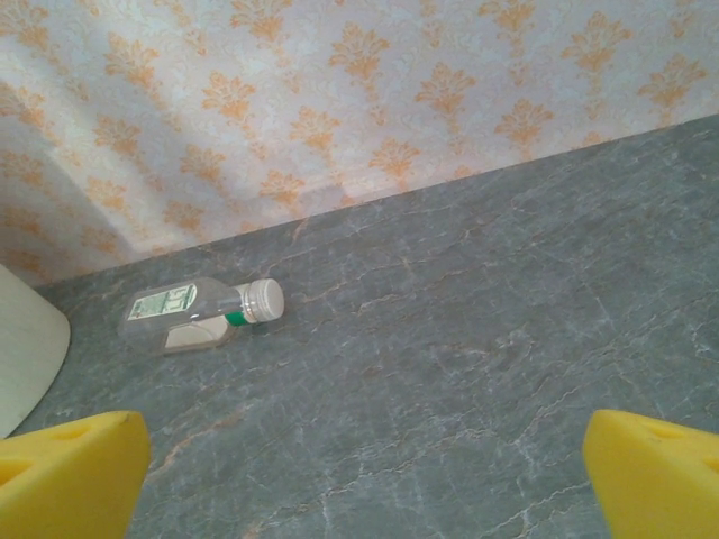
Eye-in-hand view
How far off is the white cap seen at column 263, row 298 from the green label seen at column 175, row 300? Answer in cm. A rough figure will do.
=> Roughly 9 cm.
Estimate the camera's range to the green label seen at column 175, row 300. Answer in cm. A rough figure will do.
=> Roughly 43 cm.
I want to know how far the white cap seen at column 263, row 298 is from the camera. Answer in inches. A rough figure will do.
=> Roughly 16 in.
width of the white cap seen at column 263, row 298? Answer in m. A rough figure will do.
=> Roughly 0.04 m.
